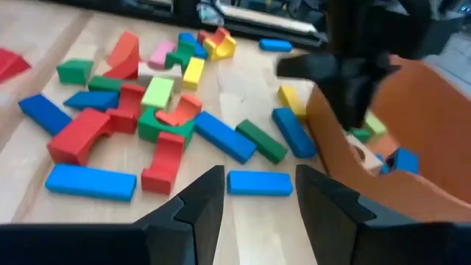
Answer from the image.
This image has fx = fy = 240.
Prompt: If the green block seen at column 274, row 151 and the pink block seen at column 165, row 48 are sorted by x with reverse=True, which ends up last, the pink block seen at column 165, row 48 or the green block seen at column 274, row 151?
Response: the pink block

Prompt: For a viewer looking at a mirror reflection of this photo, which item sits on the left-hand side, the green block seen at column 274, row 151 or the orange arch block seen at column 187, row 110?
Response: the green block

